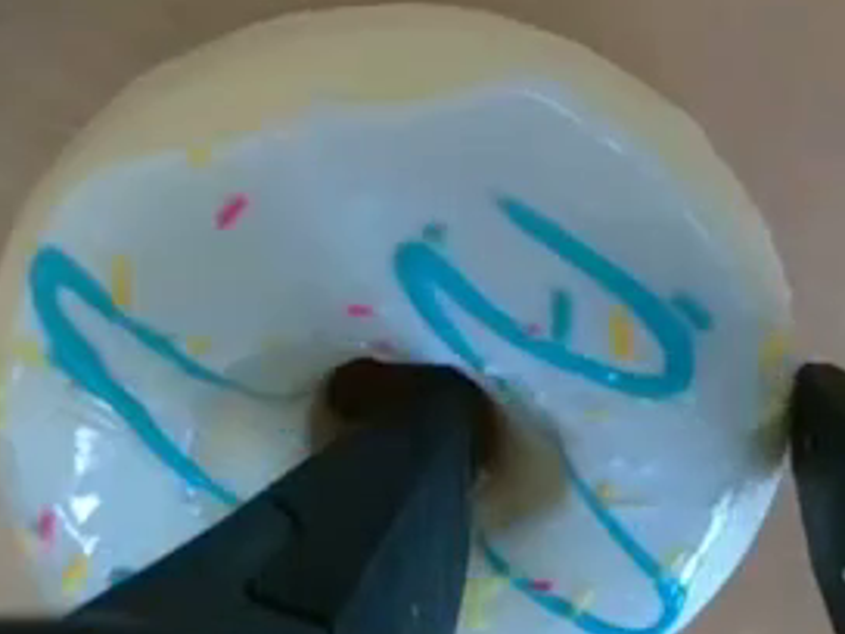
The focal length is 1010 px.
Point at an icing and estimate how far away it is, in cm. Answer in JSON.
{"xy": [479, 225], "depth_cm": 9.2}
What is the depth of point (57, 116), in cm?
10.8
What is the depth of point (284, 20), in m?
0.101
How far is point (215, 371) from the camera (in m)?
0.095
